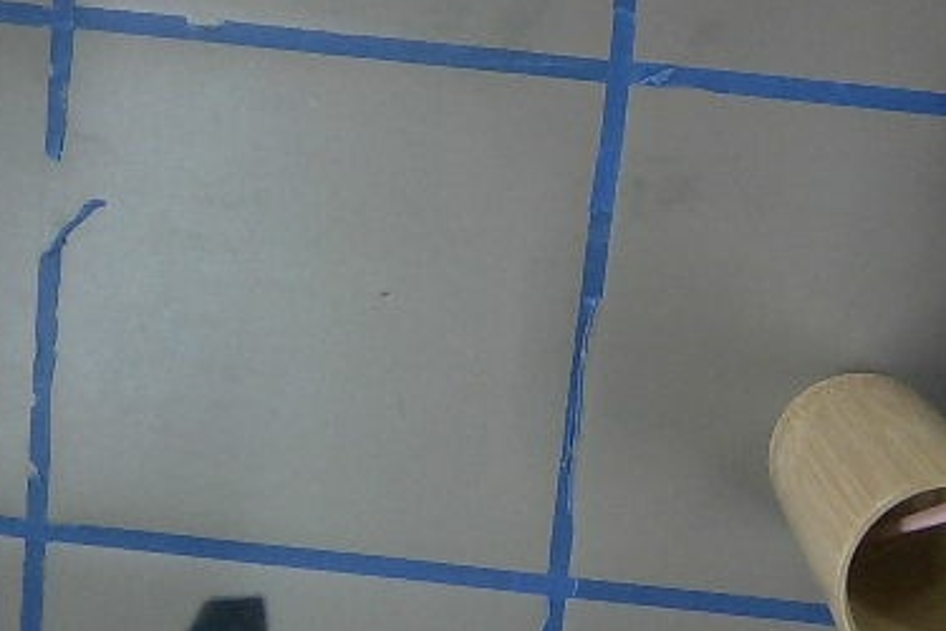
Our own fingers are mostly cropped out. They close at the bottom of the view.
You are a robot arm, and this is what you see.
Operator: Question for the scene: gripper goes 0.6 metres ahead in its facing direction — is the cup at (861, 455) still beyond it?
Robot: No.
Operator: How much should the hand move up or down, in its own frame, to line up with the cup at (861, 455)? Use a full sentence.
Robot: The up/down move of the end effector in its own frame that lines it up with the cup at (861, 455) is 0.072 metres down.
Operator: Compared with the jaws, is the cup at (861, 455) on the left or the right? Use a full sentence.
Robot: Horizontally, the cup at (861, 455) is offset from the gripper to the right.
